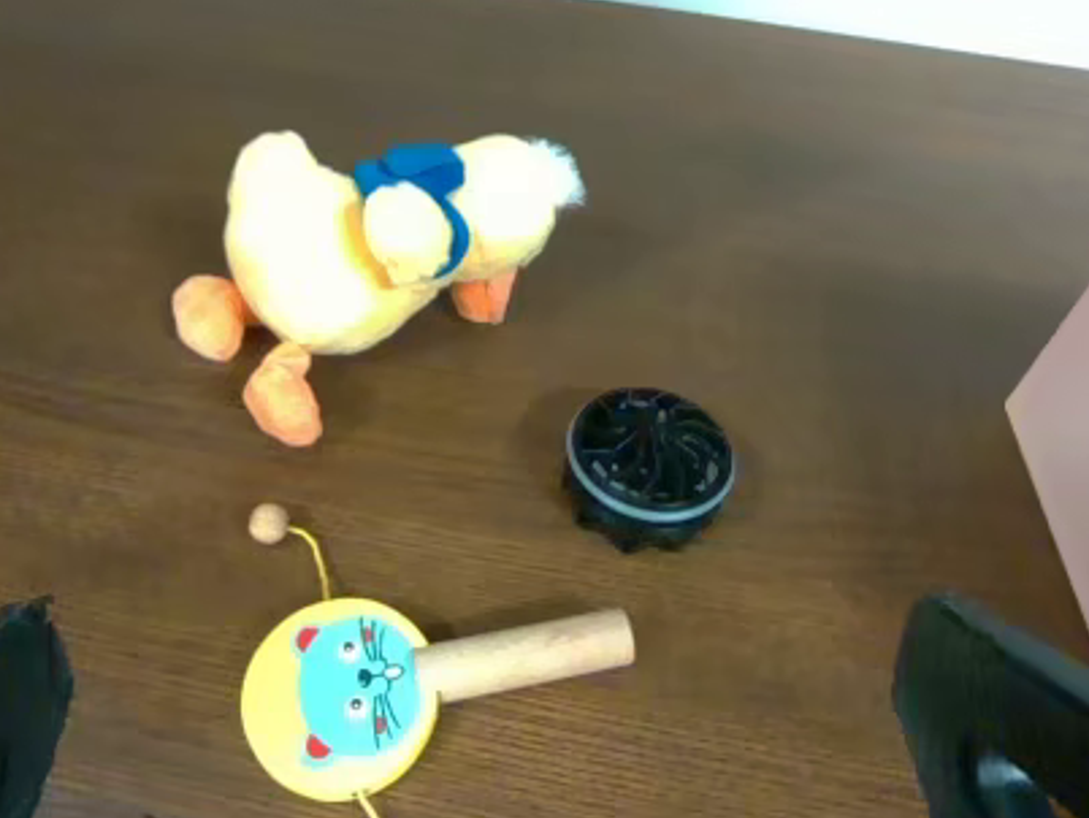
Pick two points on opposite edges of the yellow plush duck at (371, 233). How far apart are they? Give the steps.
True size ≈ 13.6 cm
Endpoints: (194, 349), (516, 139)
Apparent size = sqrt((516 - 194)^2 + (349 - 139)^2) = 384 px
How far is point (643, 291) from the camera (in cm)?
36.3
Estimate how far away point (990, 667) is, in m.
0.08
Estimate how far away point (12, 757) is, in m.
0.09
